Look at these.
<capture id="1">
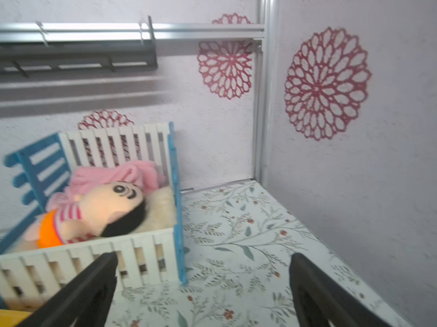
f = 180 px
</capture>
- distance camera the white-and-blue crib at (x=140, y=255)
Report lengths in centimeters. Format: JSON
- {"value_cm": 28.9}
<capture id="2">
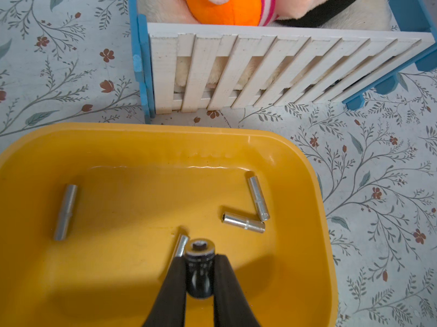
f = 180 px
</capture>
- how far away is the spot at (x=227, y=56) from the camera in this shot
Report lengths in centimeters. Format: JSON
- {"value_cm": 14.4}
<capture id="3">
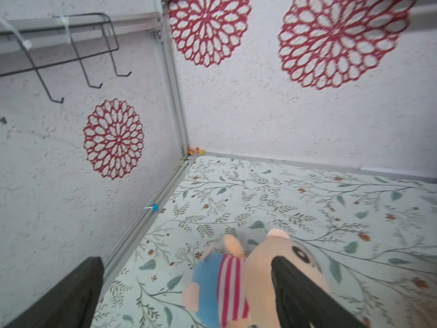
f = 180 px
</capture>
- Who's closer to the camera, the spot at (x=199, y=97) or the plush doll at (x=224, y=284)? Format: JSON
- {"value": "plush doll at (x=224, y=284)"}
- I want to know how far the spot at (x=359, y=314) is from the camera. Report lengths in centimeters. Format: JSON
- {"value_cm": 27.7}
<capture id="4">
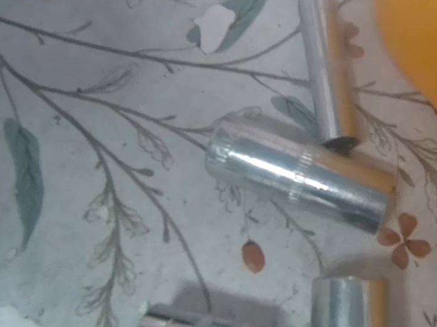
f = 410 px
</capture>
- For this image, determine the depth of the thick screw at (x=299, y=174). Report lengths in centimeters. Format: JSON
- {"value_cm": 10.3}
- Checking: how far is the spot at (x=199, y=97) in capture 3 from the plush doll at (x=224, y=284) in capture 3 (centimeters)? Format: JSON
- {"value_cm": 48.1}
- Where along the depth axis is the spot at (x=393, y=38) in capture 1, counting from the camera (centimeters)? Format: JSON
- {"value_cm": 28.5}
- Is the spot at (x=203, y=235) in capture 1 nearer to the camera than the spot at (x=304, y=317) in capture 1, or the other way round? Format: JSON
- {"value": "spot at (x=304, y=317) in capture 1"}
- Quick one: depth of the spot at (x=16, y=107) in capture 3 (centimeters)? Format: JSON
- {"value_cm": 20.9}
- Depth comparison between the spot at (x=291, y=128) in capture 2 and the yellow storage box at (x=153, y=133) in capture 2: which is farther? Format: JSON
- {"value": "spot at (x=291, y=128) in capture 2"}
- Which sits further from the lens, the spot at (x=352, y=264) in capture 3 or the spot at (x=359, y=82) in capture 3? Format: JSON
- {"value": "spot at (x=359, y=82) in capture 3"}
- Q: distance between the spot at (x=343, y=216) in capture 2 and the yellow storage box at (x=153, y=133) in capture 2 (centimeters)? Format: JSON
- {"value_cm": 23.5}
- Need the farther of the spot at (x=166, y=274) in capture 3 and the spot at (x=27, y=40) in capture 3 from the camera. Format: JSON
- {"value": "spot at (x=166, y=274) in capture 3"}
